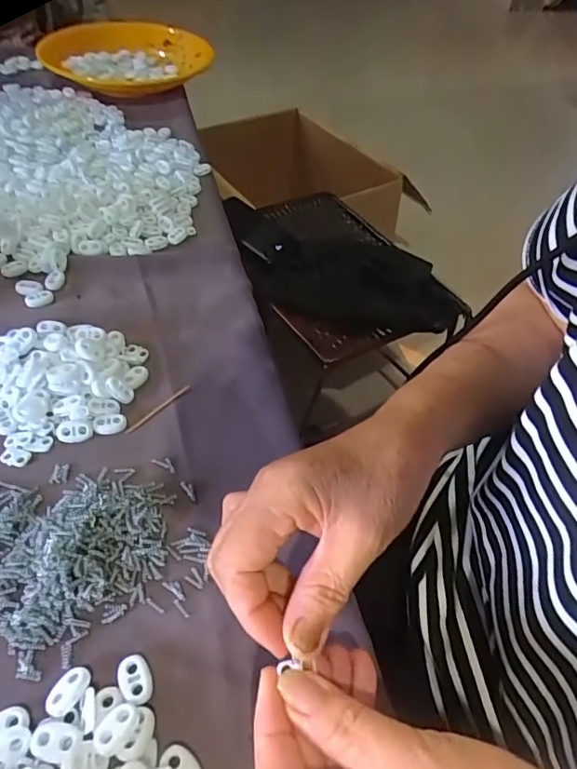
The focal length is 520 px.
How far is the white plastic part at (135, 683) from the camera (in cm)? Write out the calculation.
Edges: (135, 654), (135, 704)
Actual span: about 2.5 cm
Apparent span = 704 - 654 = 50 px
Distance from the camera = focal length * actual span / apparent span = 520 * 2.5 / 50 = 26.0 cm
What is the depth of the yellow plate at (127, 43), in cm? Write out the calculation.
Edges: (36, 57), (214, 57)
Actual span: about 26.0 cm
Apparent span = 214 - 36 = 178 px
Distance from the camera = focal length * actual span / apparent span = 520 * 26.0 / 178 = 76.0 cm
